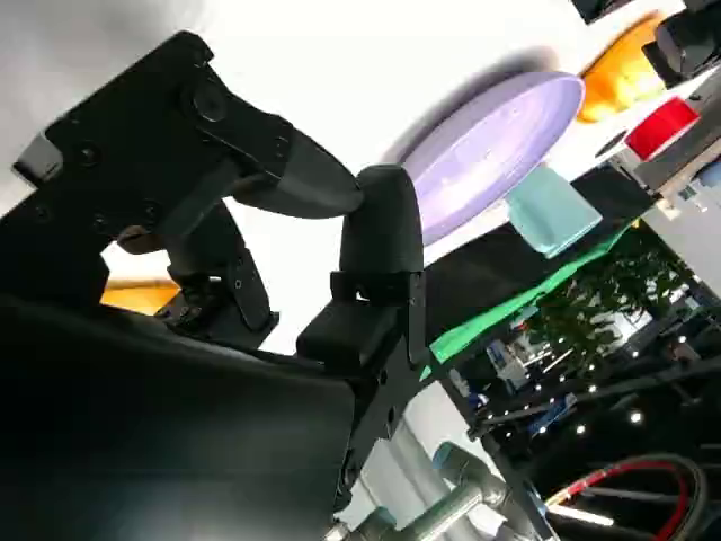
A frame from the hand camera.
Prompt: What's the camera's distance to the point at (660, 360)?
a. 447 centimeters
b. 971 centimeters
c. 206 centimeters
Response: a.

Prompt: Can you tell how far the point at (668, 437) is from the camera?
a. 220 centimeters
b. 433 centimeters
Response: b.

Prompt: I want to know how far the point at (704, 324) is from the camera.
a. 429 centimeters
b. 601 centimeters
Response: a.

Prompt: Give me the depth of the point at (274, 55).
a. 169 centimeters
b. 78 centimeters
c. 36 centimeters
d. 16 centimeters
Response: d.

